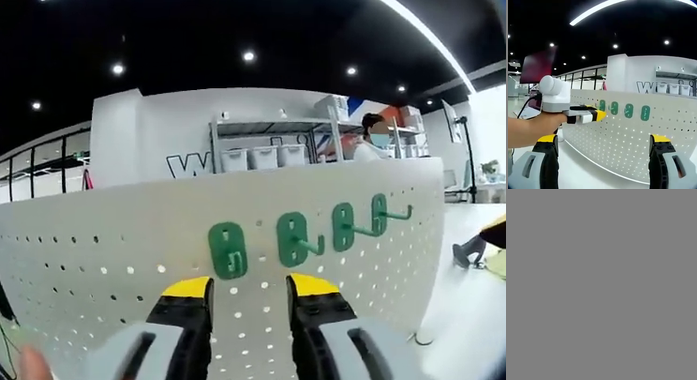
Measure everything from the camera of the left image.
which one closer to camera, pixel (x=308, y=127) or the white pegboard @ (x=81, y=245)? the white pegboard @ (x=81, y=245)
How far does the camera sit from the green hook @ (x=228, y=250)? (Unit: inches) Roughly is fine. 5 inches
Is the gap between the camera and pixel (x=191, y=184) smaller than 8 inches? yes
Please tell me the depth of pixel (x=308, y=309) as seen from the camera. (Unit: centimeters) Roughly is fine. 7 centimeters
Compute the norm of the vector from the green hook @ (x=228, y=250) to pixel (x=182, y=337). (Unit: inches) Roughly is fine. 3 inches
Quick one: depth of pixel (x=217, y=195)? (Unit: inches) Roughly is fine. 5 inches
